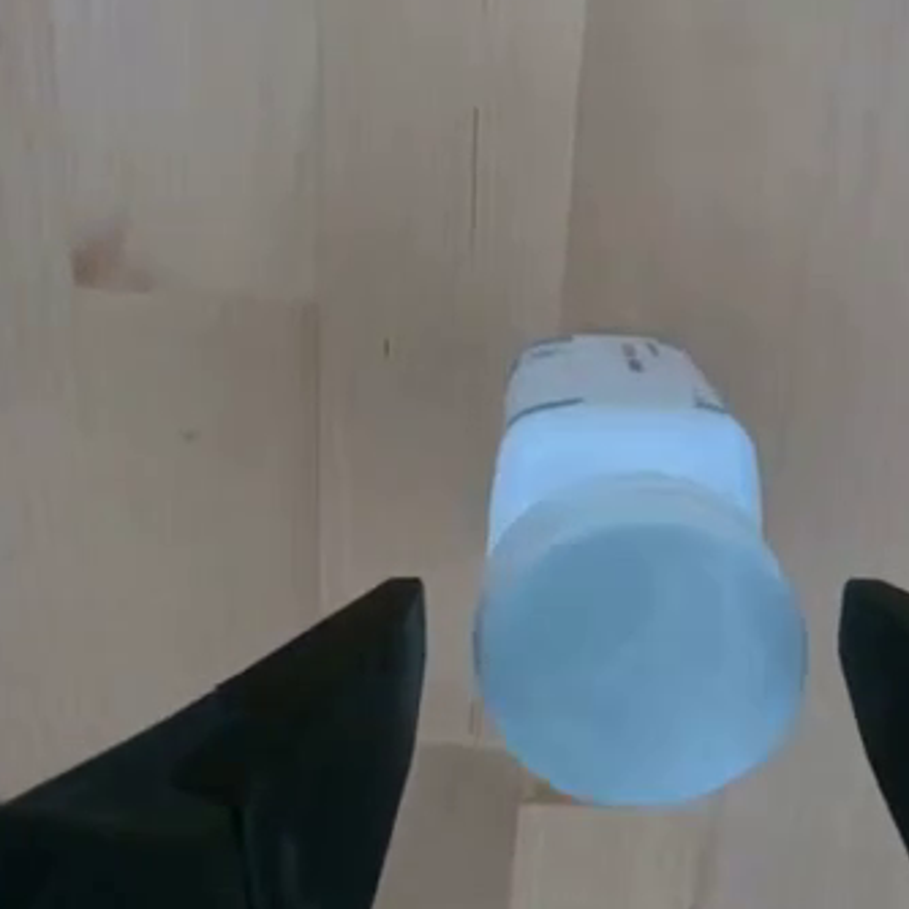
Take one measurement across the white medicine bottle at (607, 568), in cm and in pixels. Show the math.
Actual size ≈ 3.4 cm
Edge pixels: (485, 568), (779, 568)
Size in pixels = 779 - 485 = 294 px
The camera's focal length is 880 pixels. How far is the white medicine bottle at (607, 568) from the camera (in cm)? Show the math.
Distance from the camera = focal length × actual size / size in pixels = 880 × 3.4 / 294 = 10.2 cm
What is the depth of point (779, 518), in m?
0.187
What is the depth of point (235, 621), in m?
0.196
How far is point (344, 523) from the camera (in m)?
0.188
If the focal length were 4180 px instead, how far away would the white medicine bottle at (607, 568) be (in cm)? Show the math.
Distance from the camera = focal length × actual size / size in pixels = 4180 × 3.4 / 294 = 48.3 cm
